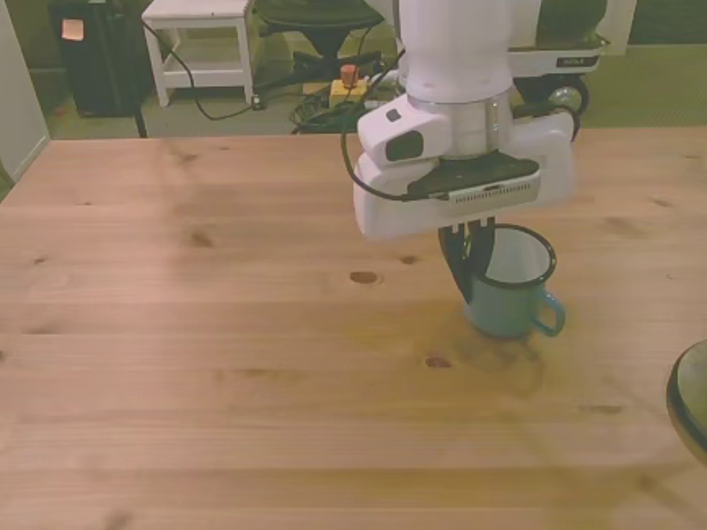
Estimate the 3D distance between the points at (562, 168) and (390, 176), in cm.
15.8
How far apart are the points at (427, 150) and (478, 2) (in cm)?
12.2
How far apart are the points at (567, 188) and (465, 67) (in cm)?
17.0
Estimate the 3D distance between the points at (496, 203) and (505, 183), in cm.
2.0
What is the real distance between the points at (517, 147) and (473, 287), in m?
0.151
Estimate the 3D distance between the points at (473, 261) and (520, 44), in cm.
20.3
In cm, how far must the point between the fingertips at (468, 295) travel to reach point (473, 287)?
1.8
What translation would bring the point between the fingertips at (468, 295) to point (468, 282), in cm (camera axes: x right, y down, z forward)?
-0.4, -1.6, -2.1
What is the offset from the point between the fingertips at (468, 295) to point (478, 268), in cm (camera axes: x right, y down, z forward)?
0.4, -3.1, -2.6
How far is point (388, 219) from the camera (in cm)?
56.4
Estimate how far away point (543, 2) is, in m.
0.534
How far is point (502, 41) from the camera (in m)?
0.492
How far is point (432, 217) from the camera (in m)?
0.570
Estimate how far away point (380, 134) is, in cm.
52.9
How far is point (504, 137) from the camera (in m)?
0.528
